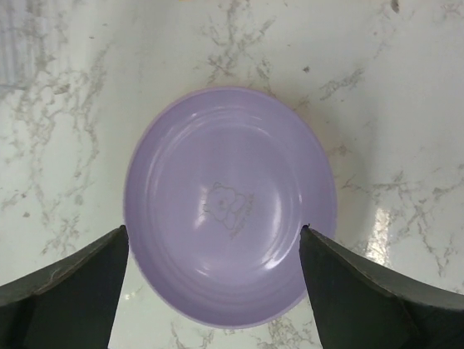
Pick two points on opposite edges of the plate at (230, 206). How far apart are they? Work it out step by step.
True span ~ 19.6 cm
Edge pixels: (179, 311), (277, 100)
Span in the image = sqrt((277 - 179)**2 + (311 - 100)**2) = 233 px
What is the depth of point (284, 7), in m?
0.29
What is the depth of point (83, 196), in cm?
38.2
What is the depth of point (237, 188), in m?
0.31
